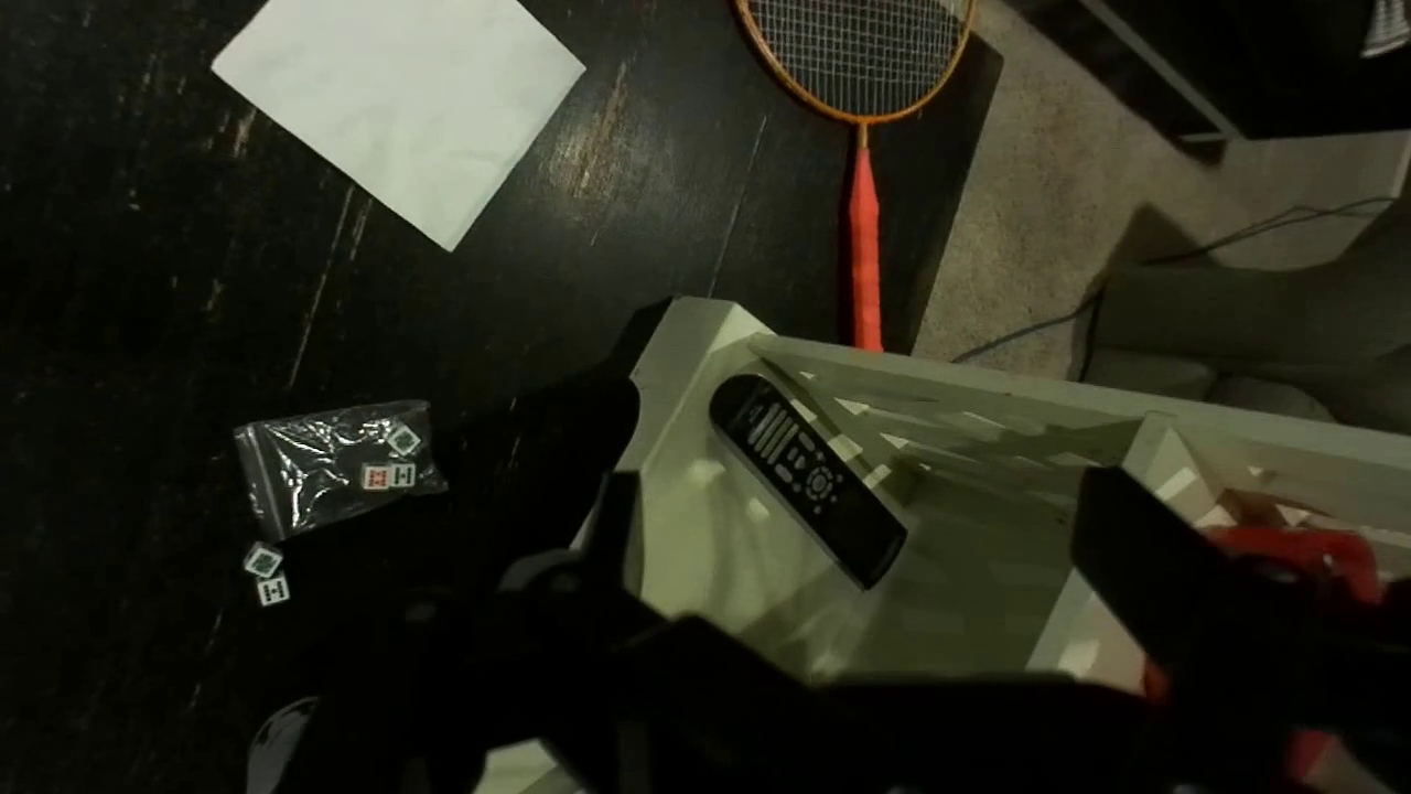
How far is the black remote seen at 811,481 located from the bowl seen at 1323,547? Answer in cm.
Straight line: 32.8 centimeters.
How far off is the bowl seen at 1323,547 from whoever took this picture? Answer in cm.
It's roughly 33.7 centimeters from the lens.
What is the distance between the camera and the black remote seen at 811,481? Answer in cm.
Roughly 61.2 centimeters from the viewpoint.
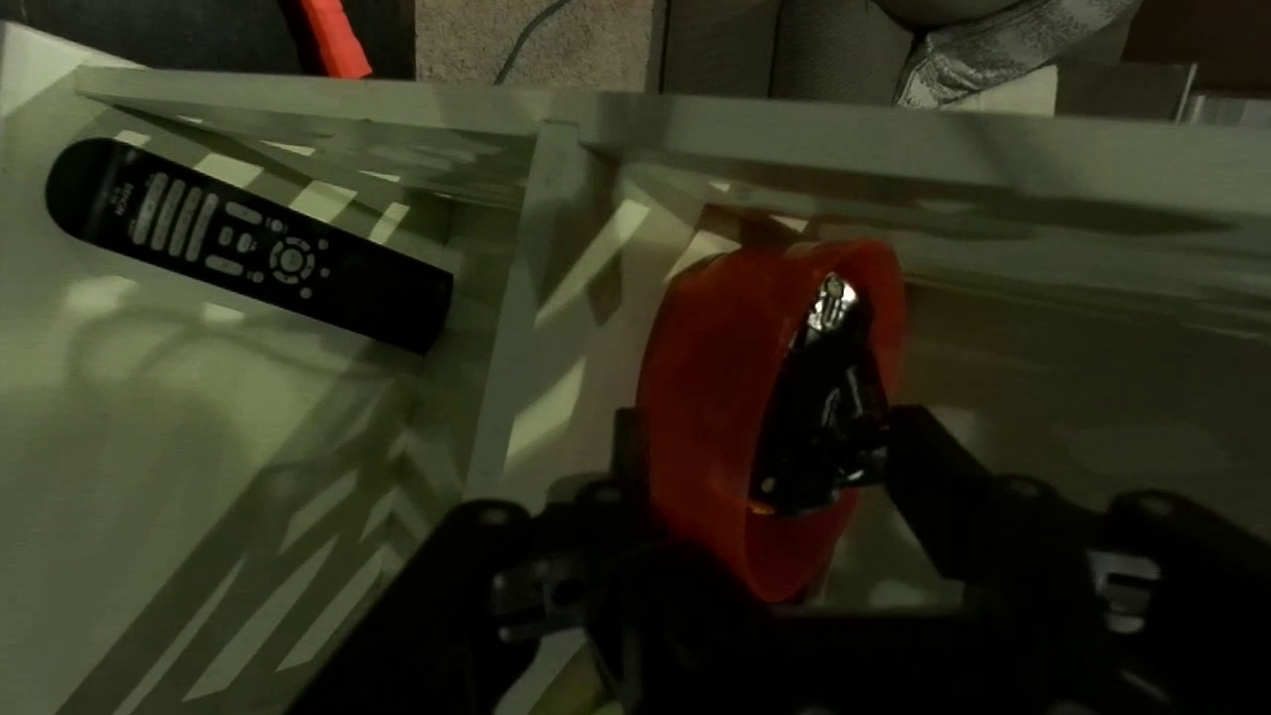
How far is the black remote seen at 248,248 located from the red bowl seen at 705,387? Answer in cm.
Straight line: 30.8 centimeters.
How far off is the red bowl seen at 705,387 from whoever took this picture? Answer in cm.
It's roughly 20.3 centimeters from the lens.
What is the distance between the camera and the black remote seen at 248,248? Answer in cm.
Roughly 39.5 centimeters from the viewpoint.
